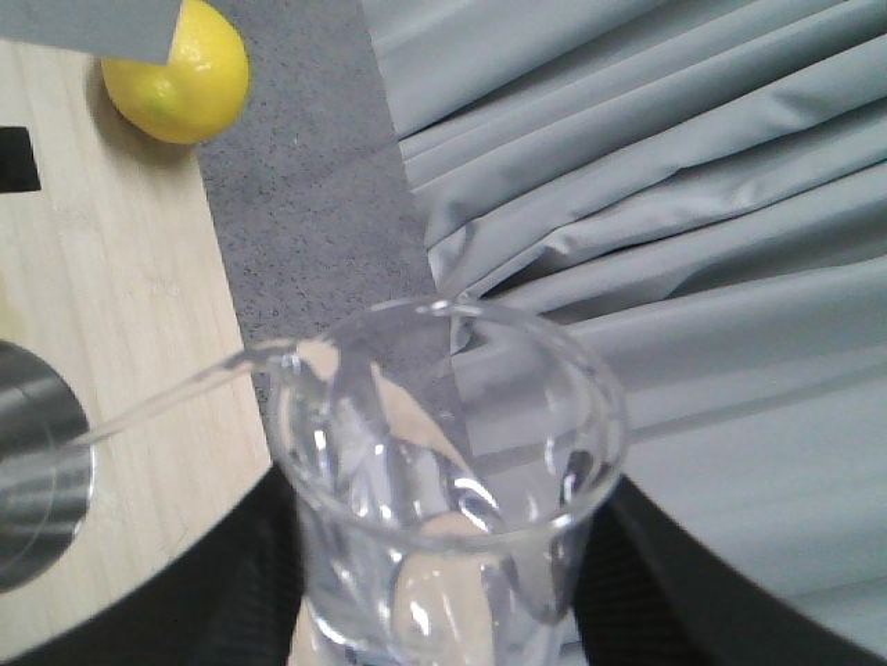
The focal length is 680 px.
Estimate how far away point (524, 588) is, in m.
0.094
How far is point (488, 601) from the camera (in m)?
0.093
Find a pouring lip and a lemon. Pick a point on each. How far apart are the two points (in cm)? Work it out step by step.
Pouring lip: pixel (438, 541), depth: about 7.7 cm
Lemon: pixel (183, 100), depth: about 31.0 cm
Gap across the image: about 17.2 cm
Depth gap = 31.0 - 7.7 = 23.3 cm
Straight-line distance = sqrt(gap across the image^2 + depth gap^2) = sqrt(17.2^2 + 23.3^2) = 29.0 cm
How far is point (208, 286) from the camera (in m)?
0.363
